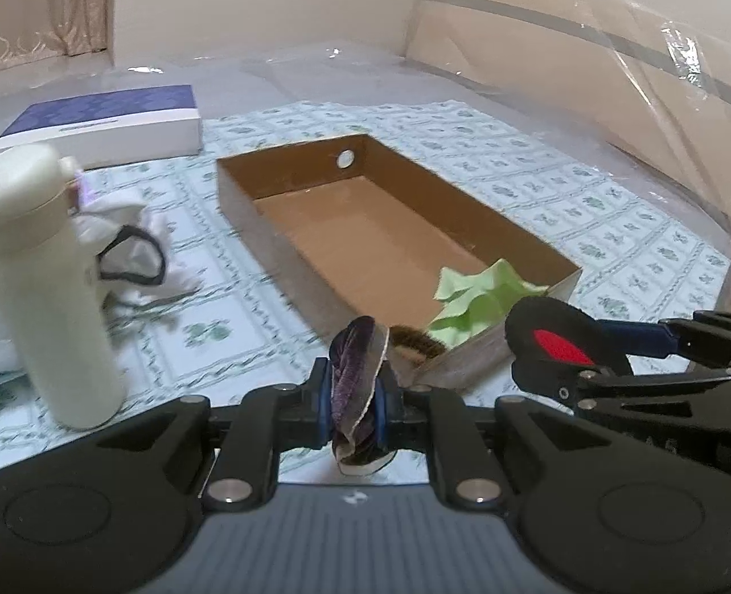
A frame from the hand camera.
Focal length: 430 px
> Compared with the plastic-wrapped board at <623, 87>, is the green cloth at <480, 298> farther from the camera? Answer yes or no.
no
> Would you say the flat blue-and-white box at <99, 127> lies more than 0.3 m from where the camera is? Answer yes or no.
yes
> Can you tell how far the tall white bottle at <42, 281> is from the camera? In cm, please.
about 17.2 cm
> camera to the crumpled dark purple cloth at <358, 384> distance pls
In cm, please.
about 13.0 cm
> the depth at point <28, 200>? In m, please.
about 0.149 m
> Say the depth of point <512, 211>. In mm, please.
about 586 mm
